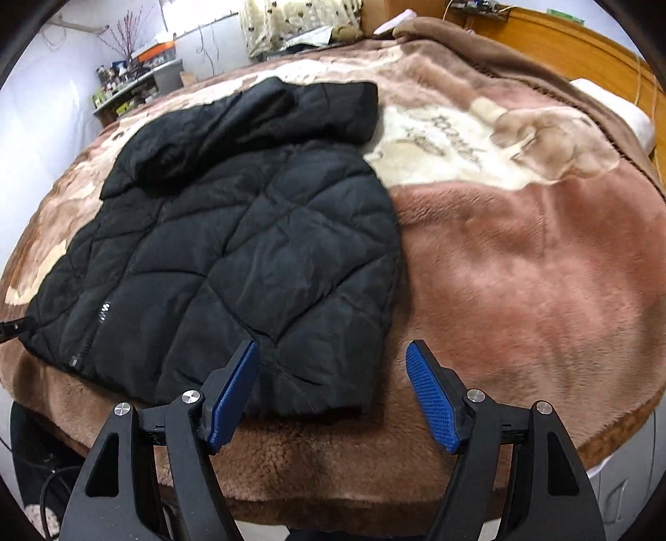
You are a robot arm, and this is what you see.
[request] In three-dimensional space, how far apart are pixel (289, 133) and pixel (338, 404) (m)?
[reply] Around 0.306 metres, point to point.
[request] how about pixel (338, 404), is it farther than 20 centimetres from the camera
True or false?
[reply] false
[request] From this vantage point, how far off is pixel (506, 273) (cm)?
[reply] 17.9 centimetres or so.
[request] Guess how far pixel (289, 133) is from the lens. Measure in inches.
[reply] I'd say 11.2 inches.
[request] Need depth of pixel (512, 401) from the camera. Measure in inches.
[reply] It's 4.3 inches away.
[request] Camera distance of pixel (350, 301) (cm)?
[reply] Close to 13.4 centimetres.
